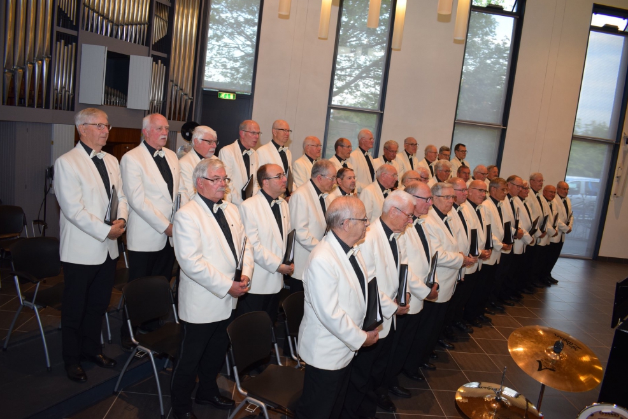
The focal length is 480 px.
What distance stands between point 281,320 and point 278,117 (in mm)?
5508

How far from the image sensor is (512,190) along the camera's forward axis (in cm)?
731

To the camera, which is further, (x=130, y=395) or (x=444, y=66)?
(x=444, y=66)

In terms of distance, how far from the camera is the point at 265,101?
10.2m

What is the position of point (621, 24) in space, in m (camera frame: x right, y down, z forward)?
(7.45, -4.48, 11.67)

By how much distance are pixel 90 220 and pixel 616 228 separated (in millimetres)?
12339

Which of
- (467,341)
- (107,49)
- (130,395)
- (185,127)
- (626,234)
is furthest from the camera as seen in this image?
(626,234)

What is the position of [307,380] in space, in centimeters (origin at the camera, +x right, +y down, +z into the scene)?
(-4, 110, 310)

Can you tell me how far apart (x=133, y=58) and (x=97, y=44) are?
2.13 ft

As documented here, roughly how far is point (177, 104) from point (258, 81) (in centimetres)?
198

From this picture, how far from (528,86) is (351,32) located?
431 centimetres

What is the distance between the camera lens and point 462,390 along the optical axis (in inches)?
141

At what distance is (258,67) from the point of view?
10.0m

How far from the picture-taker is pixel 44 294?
427cm

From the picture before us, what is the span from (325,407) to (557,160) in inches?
413

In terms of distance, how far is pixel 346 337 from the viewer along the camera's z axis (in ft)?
9.68

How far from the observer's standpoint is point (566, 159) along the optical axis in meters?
11.5

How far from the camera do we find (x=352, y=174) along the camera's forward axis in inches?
211

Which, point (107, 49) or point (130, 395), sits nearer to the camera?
point (130, 395)

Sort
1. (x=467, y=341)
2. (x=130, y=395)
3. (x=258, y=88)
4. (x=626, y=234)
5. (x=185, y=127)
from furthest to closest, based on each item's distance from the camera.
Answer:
(x=626, y=234) → (x=258, y=88) → (x=185, y=127) → (x=467, y=341) → (x=130, y=395)

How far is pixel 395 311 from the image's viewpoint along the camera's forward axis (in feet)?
11.6

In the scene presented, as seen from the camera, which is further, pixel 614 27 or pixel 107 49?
pixel 614 27

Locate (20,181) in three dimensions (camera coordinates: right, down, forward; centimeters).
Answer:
(-391, -37, 645)
